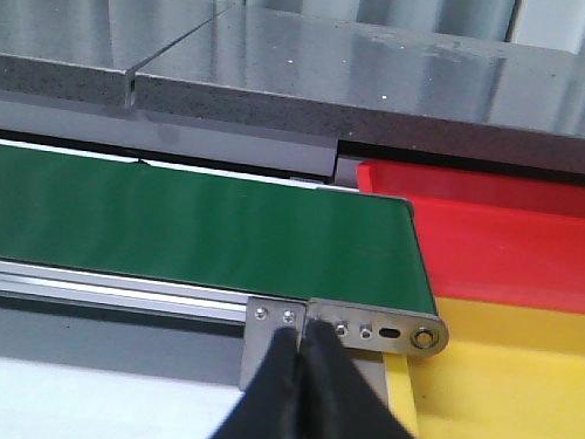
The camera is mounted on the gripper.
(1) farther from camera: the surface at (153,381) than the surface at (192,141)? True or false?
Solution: false
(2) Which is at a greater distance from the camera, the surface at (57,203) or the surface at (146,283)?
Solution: the surface at (57,203)
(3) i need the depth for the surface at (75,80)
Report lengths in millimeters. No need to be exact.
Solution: about 596 millimetres
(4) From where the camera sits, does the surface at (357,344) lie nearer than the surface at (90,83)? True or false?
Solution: true
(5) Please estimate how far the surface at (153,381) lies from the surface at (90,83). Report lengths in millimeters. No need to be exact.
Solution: about 364 millimetres
